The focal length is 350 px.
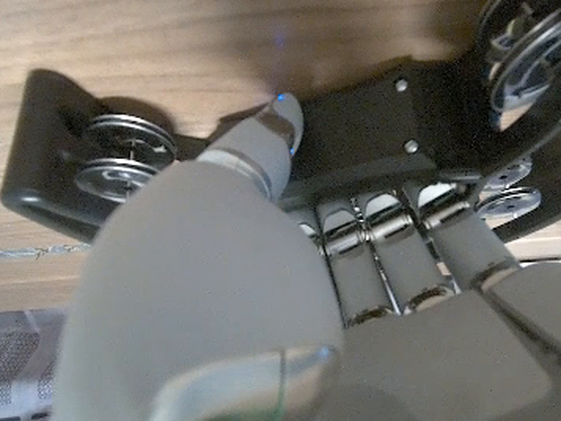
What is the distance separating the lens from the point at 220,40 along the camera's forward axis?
128mm

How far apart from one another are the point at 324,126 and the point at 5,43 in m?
0.11

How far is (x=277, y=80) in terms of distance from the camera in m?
0.14

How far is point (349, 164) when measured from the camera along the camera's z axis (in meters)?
0.12

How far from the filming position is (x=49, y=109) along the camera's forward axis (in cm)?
12.6

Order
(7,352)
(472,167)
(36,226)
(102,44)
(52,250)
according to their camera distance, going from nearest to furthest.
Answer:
(472,167) → (102,44) → (36,226) → (52,250) → (7,352)

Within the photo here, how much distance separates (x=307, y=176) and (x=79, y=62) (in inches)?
3.46

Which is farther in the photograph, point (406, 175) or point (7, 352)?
point (7, 352)

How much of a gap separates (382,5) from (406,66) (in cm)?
2.0

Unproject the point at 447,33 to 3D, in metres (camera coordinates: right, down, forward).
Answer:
(0.058, -0.056, 0.118)

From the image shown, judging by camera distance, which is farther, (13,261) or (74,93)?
(13,261)

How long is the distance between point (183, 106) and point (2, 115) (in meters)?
0.07

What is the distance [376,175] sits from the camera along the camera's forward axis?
0.11m

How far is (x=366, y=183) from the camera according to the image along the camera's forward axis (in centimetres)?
11.5

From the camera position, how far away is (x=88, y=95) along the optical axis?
0.457 feet

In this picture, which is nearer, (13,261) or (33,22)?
(33,22)

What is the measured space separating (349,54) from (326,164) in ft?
0.13

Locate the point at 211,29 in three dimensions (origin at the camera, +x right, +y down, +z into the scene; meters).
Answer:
(-0.022, -0.056, 0.124)

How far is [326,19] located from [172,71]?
61 mm

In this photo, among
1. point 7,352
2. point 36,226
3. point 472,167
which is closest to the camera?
point 472,167

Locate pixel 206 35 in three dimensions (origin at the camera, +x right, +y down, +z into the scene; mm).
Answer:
(-24, -55, 126)

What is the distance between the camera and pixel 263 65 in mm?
137

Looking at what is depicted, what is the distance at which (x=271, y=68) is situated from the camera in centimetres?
13.8
